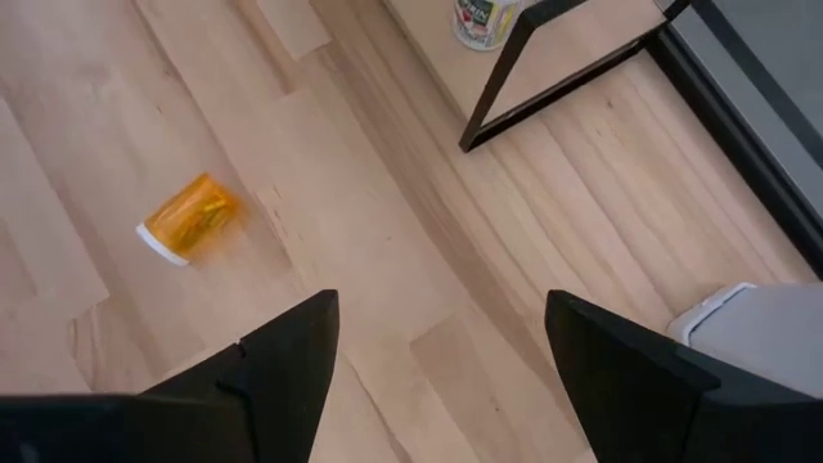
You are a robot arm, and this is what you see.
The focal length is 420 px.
<question>Is the pixel column number of the small orange bottle near (196, 212) higher than that of the image's centre column?</question>
<answer>no</answer>
<question>Seen from the camera, would moving rightward make the gripper's sideways miss of the white cap near (144, 233) worse?</question>
<answer>yes</answer>
<question>If this photo were mirrored left to right, would the small orange bottle near (196, 212) end up on the right half?</question>
<answer>yes</answer>
<question>Looking at a transparency of this image from its reverse side, is the white cap near (144, 233) to the right or left?</question>
<answer>right</answer>
